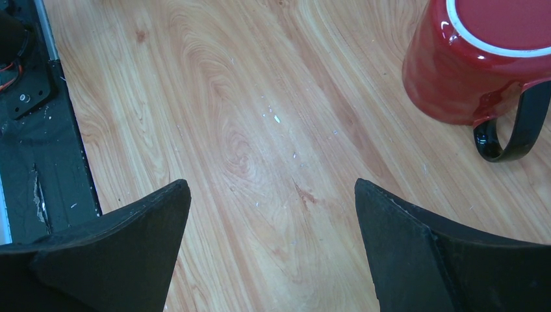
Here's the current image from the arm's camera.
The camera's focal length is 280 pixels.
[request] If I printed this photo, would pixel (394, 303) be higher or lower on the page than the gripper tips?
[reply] lower
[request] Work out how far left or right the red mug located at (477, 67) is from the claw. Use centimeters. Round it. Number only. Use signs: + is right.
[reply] +11
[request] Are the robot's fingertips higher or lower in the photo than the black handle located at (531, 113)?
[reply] lower
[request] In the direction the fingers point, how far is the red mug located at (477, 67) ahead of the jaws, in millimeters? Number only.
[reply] 46
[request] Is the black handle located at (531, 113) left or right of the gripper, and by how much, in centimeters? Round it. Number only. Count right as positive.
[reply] +14
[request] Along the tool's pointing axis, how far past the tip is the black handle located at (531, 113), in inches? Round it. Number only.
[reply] 1
